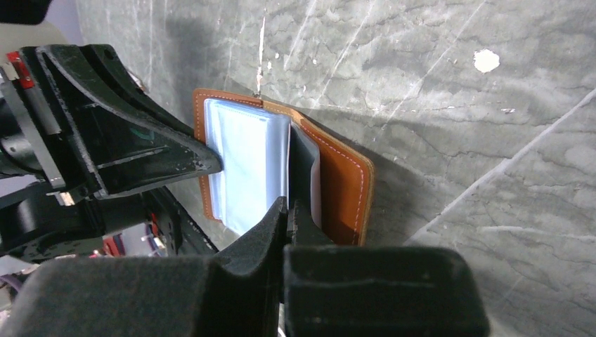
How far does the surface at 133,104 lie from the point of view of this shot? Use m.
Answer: 0.214 meters
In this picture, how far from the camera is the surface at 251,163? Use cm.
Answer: 18.5 centimeters
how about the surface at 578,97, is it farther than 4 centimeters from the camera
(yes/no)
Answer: yes
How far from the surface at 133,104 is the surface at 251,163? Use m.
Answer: 0.102 meters
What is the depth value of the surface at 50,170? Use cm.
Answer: 19.4 centimeters
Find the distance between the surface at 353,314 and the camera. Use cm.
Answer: 3.0 centimeters
